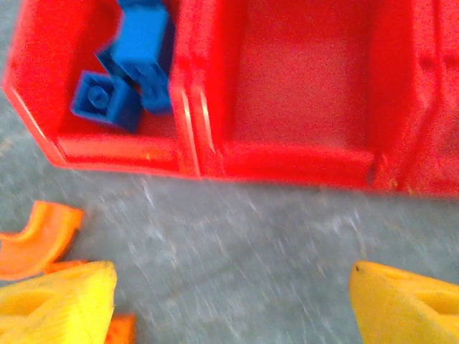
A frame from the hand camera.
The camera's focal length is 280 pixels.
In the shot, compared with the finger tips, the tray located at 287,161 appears higher.
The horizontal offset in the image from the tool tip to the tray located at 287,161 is 1.3 inches to the right.
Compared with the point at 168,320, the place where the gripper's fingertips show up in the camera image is higher.
